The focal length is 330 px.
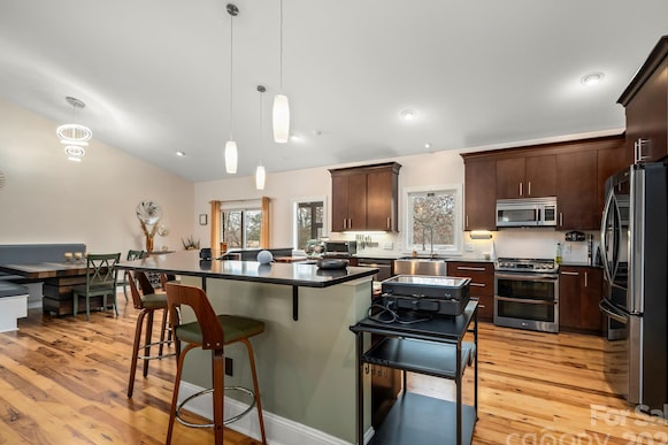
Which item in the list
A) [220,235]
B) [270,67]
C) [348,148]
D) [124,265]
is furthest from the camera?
[220,235]

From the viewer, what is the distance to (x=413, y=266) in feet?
15.4

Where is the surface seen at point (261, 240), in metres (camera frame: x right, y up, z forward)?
(-1.58, -0.41, 7.19)

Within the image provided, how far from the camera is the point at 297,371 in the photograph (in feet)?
6.21

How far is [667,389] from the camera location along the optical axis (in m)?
2.11

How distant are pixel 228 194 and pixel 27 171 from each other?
3.48 meters

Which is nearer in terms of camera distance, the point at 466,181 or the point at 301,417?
the point at 301,417

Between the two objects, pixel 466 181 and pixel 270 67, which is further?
pixel 466 181

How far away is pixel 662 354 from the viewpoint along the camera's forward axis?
2.11 metres

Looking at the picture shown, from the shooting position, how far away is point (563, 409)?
223cm

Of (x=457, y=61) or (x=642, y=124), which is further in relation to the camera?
(x=457, y=61)

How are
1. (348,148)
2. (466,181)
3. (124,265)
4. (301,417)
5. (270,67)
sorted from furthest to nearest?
(348,148), (466,181), (270,67), (124,265), (301,417)

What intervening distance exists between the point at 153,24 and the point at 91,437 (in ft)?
12.1

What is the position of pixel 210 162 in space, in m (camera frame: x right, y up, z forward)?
(-2.59, 1.26, 6.99)

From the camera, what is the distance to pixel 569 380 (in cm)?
268

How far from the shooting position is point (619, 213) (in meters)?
2.45

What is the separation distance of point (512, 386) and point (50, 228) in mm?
7536

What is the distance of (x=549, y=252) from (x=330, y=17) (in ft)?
13.3

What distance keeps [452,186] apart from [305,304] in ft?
13.1

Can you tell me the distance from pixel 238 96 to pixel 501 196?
3.86 metres

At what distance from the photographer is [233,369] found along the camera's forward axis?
219cm

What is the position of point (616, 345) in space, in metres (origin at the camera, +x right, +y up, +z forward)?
(2.18, -0.95, 2.46)

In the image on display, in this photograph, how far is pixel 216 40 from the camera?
3547 millimetres
